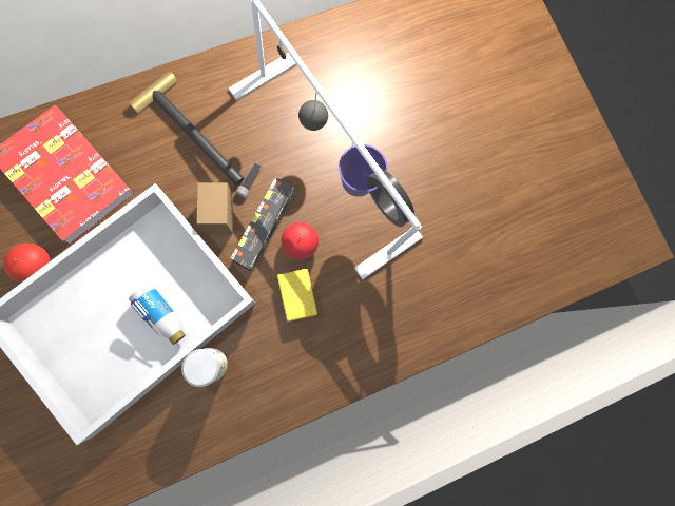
Given 2.1 meters, is the can seen at (204,366) nearer the camera than that?
Answer:
Yes
Estimate the true distance between the box seen at (263,225) and the book seen at (61,175). Give it in m.
Answer:
~0.416 meters
What's the extra depth of the spot at (90,76) beyond the book seen at (61,175), in m?
Answer:
0.178 meters farther.
Measured from the camera, is the box seen at (263,225) farther than the spot at (35,101)?
Answer:
No
From where the camera is, is the spot at (305,12) the more distant one compared to the spot at (463,191)?
Answer:
Yes
From the spot at (496,326), how far is the can seen at (204,366), in m?
Answer:
Best guess: 0.604 meters.
What is the distance between the spot at (90,76) and the spot at (35,101), measured point to point, in m?
Answer:
Approximately 0.146 meters.
how far is the spot at (36,149) from the spot at (305,12) in real life
Give it in m.
Answer:
About 0.720 meters apart.
